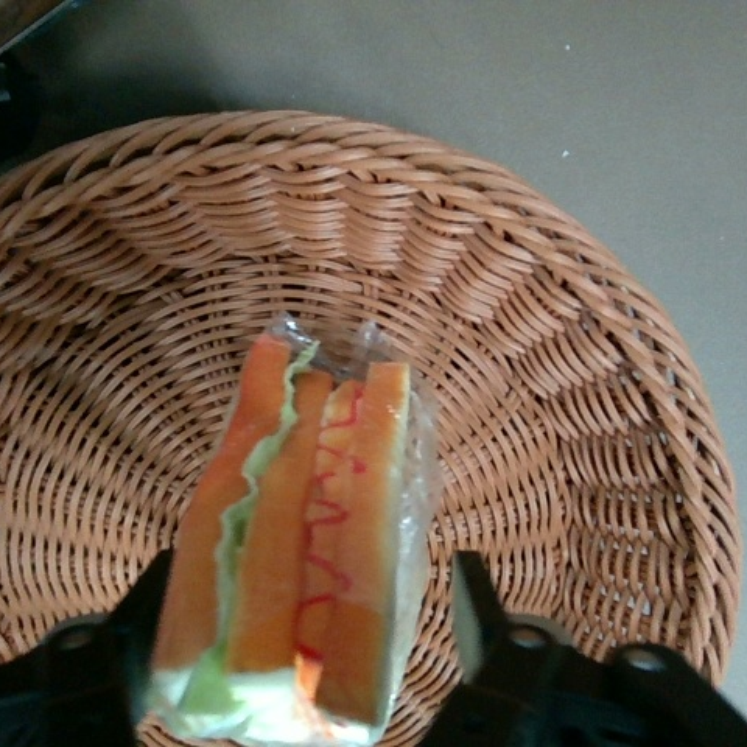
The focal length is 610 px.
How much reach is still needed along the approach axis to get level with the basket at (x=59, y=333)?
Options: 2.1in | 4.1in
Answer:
2.1in
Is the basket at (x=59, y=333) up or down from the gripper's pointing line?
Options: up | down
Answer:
up
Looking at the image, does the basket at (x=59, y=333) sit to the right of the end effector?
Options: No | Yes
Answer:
No
